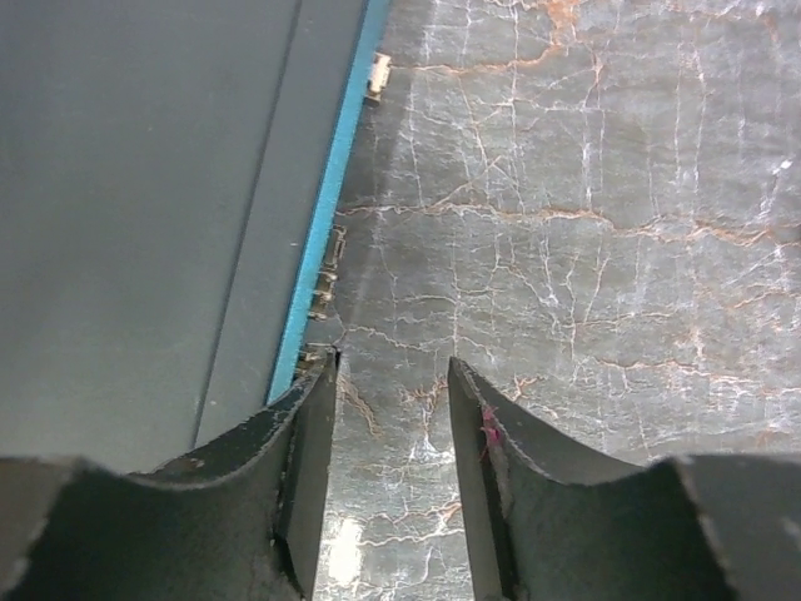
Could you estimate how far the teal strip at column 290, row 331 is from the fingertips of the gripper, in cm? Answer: 3.5 centimetres.
